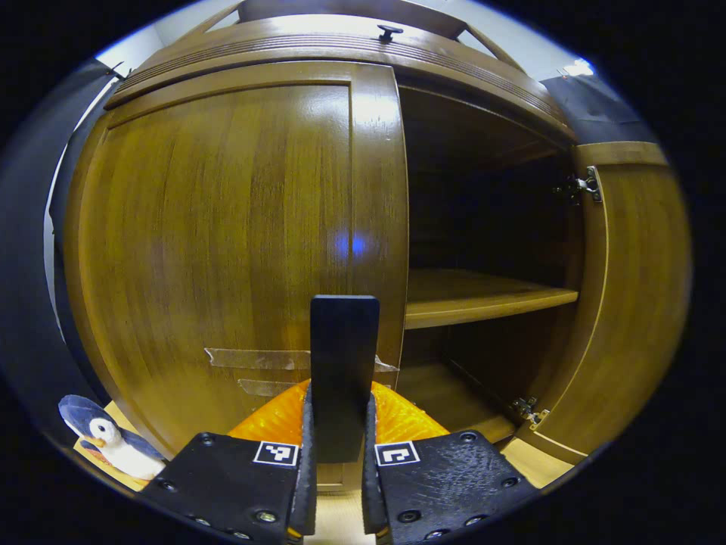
Input: If you measured from the camera, would the spot at (x=442, y=356) or the spot at (x=224, y=163) be closer?
Output: the spot at (x=224, y=163)
Input: If you measured from the camera, would the spot at (x=415, y=228) or the spot at (x=259, y=128) be closer?
Output: the spot at (x=259, y=128)
Input: If you measured from the camera, would the spot at (x=519, y=301) or the spot at (x=207, y=195) be closer?
Output: the spot at (x=207, y=195)
Input: How far does the spot at (x=442, y=356) sit from the spot at (x=415, y=228)?
Output: approx. 13.8 inches
Input: Quick one: depth of the spot at (x=237, y=188)?
Output: approx. 4.6 inches
